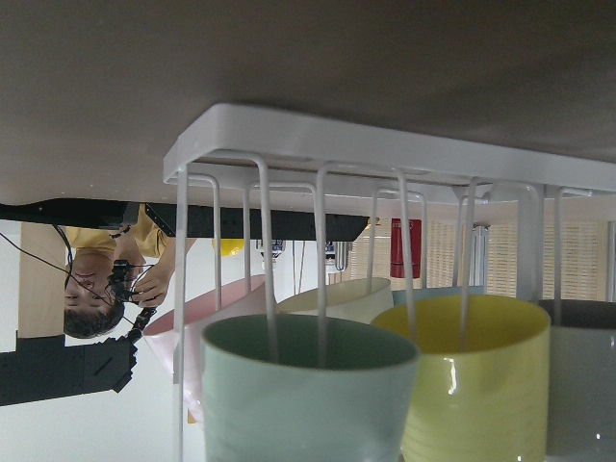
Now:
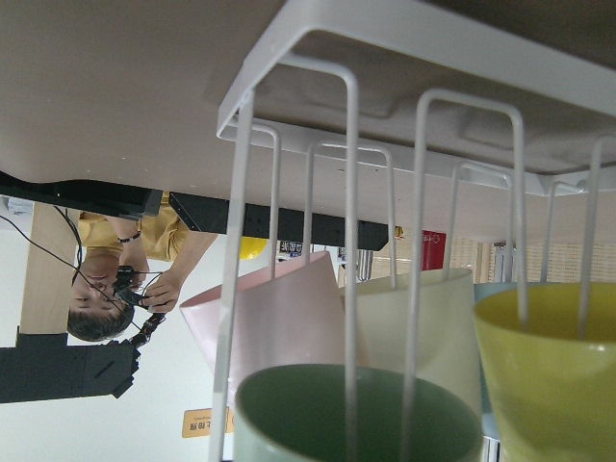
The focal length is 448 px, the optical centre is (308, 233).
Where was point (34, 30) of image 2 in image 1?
out of view
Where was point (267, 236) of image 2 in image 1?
[241, 237]
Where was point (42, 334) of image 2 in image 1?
[40, 337]
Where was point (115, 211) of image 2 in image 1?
[94, 223]
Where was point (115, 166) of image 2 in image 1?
[89, 189]
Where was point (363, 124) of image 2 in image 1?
[287, 164]
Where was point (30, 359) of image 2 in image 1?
[30, 362]
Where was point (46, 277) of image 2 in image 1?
[39, 283]
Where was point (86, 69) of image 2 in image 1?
[43, 143]
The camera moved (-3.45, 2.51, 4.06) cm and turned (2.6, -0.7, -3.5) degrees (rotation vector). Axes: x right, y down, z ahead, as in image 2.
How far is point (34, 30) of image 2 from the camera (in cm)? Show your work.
Same point in image 1: out of view, so can't triangulate
Depth ≈ 15.1 cm
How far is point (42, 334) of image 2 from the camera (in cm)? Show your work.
Same point in image 1: (40, 337)
Lens distortion: small
Corrected for the turn = (40, 337) rotated by (-2.6, 0.7, 3.5) degrees = (38, 341)
Shift in y = 341 - 334 = 7 px, too small to triangulate
Depth ≈ 99.4 cm
